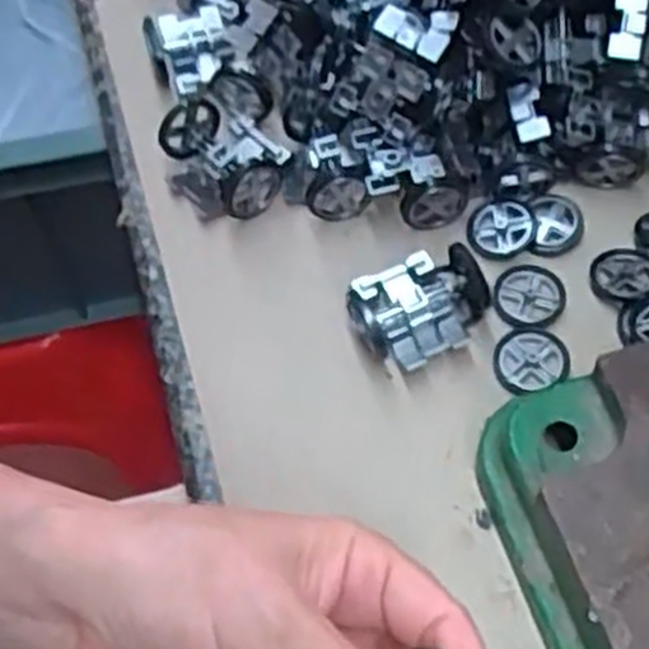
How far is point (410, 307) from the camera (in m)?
0.359
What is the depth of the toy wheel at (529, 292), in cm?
37.9
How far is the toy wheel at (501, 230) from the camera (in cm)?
39.3
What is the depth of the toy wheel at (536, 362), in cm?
36.6
